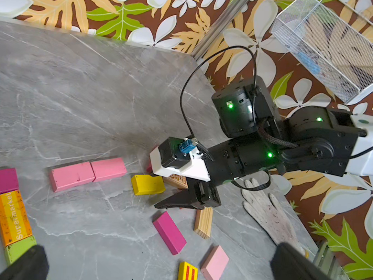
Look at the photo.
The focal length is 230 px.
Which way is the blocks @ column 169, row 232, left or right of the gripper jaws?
right
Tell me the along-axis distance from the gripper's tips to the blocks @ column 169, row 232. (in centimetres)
21.0
